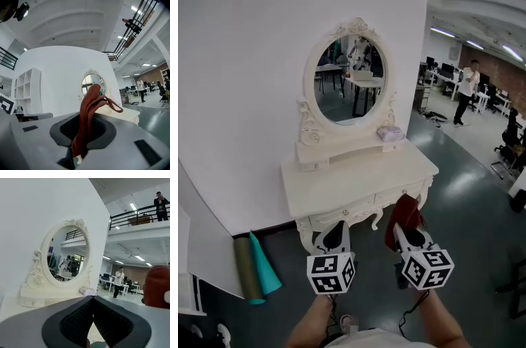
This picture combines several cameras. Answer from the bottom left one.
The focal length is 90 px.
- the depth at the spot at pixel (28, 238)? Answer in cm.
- The spot at pixel (28, 238) sits about 61.1 cm away.
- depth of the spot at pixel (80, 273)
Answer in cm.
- It's about 96.9 cm away.
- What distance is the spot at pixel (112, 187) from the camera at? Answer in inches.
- Somewhere near 132.4 in.
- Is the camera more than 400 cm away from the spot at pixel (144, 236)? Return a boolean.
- False
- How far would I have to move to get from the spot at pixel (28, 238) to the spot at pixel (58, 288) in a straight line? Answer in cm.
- Best guess: 49.4 cm.
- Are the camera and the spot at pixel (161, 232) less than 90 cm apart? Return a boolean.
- False
